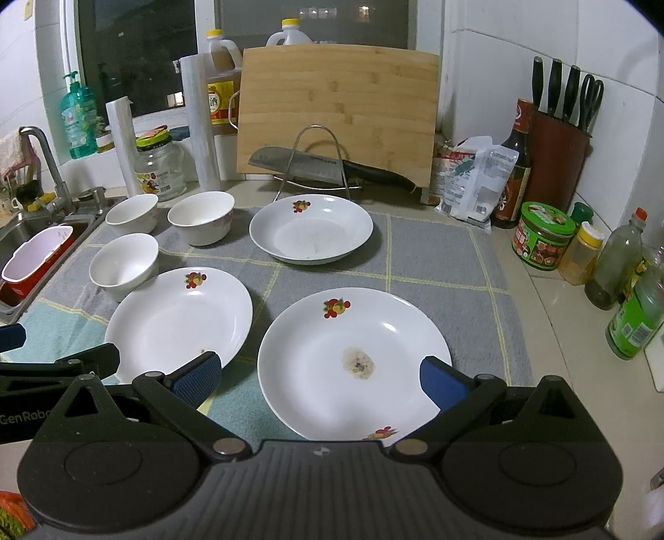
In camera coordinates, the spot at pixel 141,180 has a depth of 54.5 centimetres.
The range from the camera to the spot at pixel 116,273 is 38.5 centimetres.
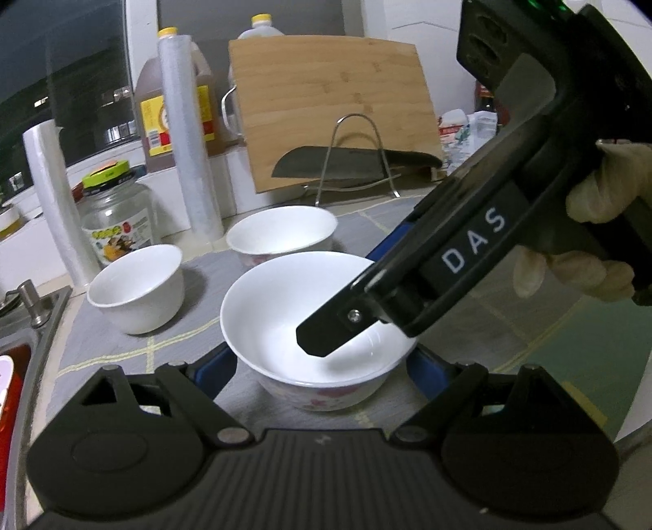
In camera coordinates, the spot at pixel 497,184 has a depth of 6.5 centimetres.
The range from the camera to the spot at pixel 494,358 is 19.7 centimetres.
